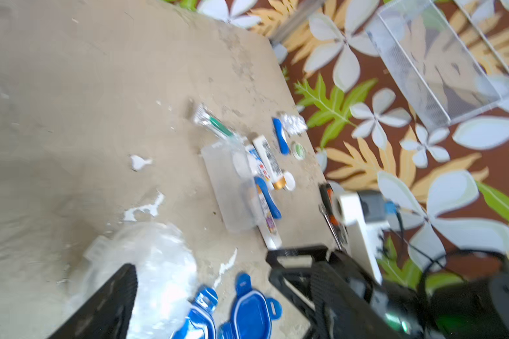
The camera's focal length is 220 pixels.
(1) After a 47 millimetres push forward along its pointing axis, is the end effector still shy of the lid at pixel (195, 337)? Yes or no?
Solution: yes
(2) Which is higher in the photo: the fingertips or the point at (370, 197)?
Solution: the point at (370, 197)
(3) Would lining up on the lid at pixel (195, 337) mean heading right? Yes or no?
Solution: no
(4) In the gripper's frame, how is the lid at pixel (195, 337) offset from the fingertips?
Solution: left by 44 millimetres, then down by 263 millimetres, then forward by 100 millimetres
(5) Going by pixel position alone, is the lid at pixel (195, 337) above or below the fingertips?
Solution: below
